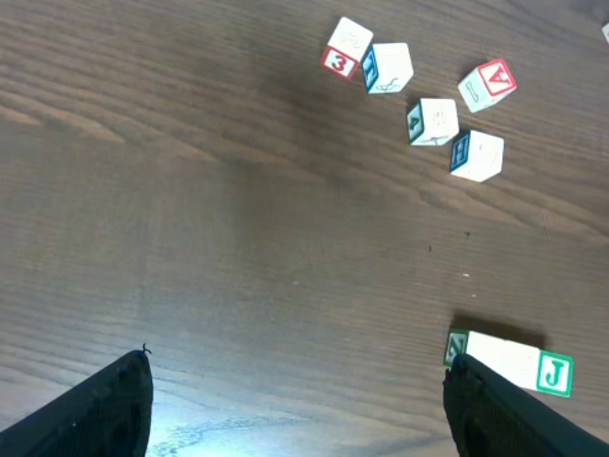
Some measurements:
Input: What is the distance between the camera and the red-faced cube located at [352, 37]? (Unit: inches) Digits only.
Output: 12.7
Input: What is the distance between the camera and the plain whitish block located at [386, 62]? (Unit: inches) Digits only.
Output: 12.8
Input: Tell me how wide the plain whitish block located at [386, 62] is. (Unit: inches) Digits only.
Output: 1.6
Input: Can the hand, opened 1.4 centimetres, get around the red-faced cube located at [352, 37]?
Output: No.
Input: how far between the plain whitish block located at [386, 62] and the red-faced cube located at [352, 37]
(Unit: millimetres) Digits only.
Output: 33
